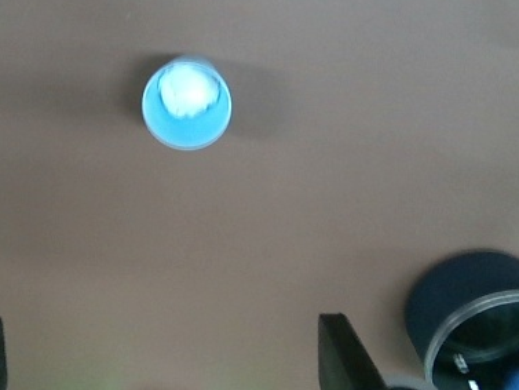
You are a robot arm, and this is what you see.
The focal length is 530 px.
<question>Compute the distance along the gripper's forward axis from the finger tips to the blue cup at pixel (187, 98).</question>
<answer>The blue cup at pixel (187, 98) is 14.3 in ahead.</answer>
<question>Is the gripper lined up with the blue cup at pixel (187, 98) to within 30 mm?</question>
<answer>nope</answer>
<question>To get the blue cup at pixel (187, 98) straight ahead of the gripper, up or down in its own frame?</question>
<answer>In the gripper frame, pointing straight at the blue cup at pixel (187, 98) requires the gripper to move up.</answer>
